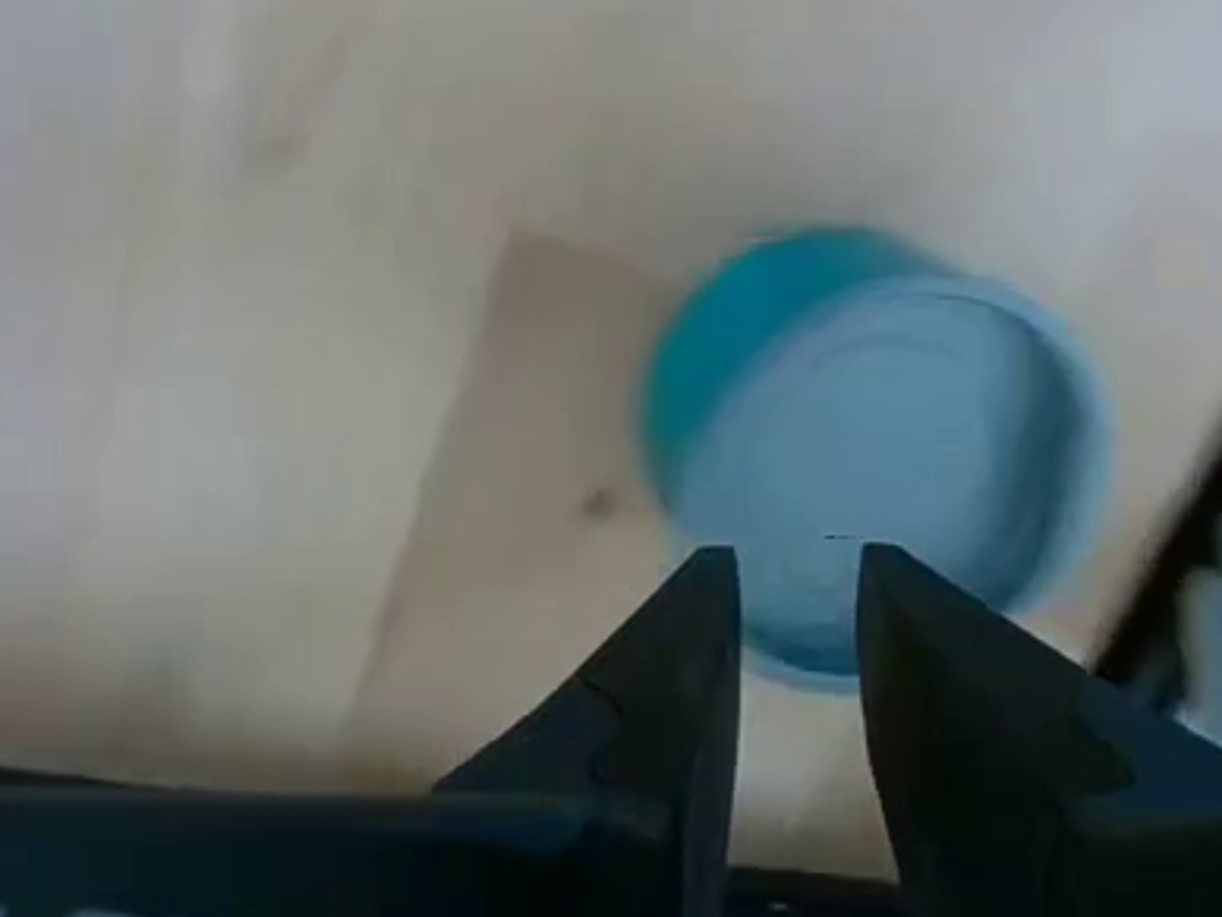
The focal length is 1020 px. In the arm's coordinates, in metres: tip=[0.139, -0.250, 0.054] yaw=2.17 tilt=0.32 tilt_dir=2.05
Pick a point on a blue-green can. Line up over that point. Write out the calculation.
Blue-green can: at (873, 449)
Going straight down, the gripper lands at: (683, 455)
Gap right in the picture: about 0.028 m
Gap up in the picture: about -0.002 m
Picture right, in the arm's axes = (cos(yaw), sin(yaw)) = (cos(2.17), sin(2.17)) = (-0.564, 0.826)
Picture up, in the arm's axes = (-sin(yaw), cos(yaw)) = (-0.826, -0.564)
Move = gap right * picture right + gap up * picture up = 0.028 * (-0.564, 0.826) + (-0.002) * (-0.826, -0.564) = (-0.014, 0.024) m
Target = tip + move = (0.139, -0.250) + (-0.014, 0.024) = (0.125, -0.226) m
Length of the move = sqrt((-0.014)^2 + 0.024^2) = 0.028 m
Lined up already (within 0.02 m)? 0.028 >= 0.02, so no
